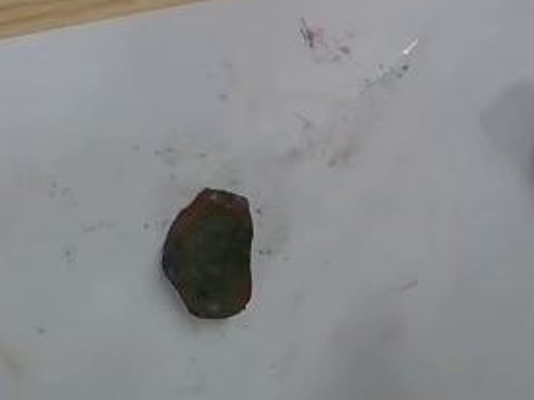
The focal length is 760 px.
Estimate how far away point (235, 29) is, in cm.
17.2
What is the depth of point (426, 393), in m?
0.191
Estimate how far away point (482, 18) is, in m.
0.179
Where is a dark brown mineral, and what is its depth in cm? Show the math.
Pixel: (206, 252)
Edges: (207, 190), (207, 317)
Size in the image = 317 - 190 = 127 px
True size ~ 2.9 cm
Distance from the camera = focal length * true size / size in the image = 760 * 2.9 / 127 = 17.4 cm
